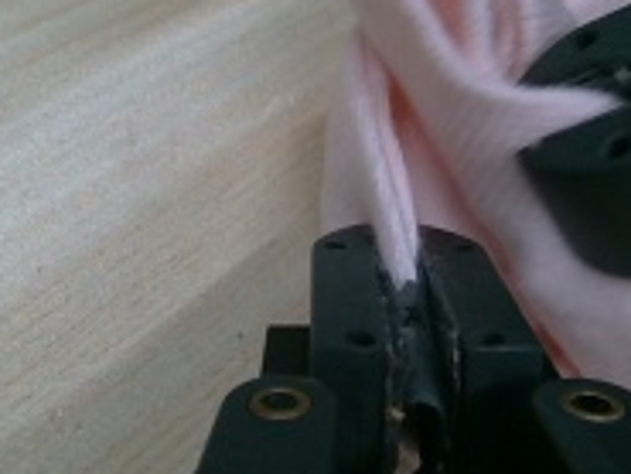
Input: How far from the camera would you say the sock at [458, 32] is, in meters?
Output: Estimated at 0.098 m.
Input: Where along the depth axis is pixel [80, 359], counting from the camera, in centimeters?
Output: Roughly 10.2 cm.
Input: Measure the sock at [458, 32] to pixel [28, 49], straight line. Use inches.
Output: Close to 2.6 in.
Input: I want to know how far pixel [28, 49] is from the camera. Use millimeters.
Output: Depth: 117 mm.
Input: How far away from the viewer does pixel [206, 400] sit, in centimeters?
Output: The depth is 10.5 cm.
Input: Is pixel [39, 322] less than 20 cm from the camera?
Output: Yes.
